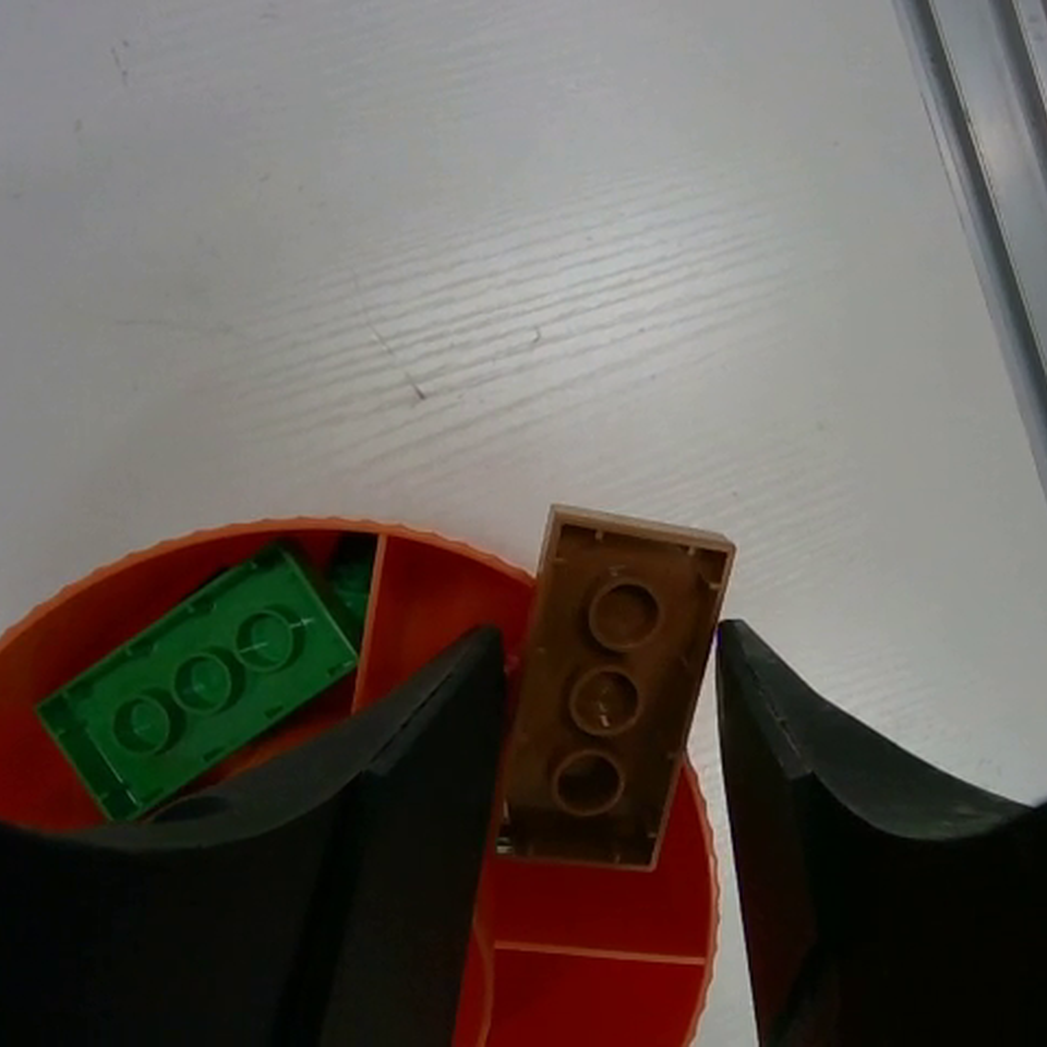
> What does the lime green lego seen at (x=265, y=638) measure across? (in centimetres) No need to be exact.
Probably around 3 centimetres.
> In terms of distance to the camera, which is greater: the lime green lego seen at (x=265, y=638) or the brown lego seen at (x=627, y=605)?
The lime green lego, I'd say.
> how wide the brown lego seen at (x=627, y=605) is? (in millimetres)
Around 30 millimetres, I'd say.
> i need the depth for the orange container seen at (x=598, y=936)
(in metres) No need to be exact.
Close to 0.17 metres.
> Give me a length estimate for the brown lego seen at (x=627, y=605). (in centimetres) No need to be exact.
close to 6 centimetres
